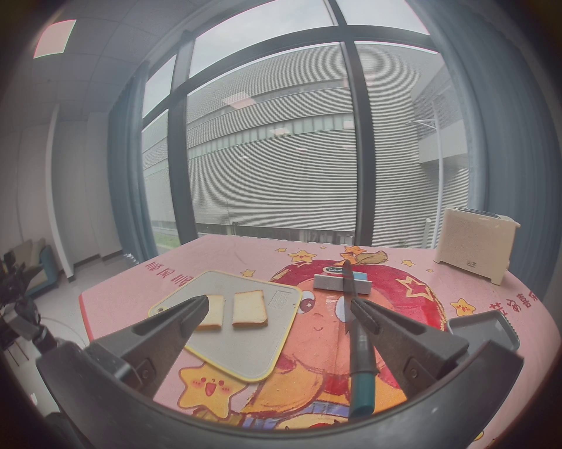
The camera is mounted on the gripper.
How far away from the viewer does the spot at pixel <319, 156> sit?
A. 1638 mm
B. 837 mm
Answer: B.
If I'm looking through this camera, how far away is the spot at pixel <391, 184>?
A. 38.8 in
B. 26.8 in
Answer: B.
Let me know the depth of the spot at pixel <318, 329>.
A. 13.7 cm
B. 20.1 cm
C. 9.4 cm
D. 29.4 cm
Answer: B.
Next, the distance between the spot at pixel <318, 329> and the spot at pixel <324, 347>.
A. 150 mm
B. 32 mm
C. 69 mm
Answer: B.
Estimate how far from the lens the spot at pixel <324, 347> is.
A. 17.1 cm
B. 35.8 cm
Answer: A.
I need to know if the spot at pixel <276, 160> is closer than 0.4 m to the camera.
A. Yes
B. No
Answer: B.
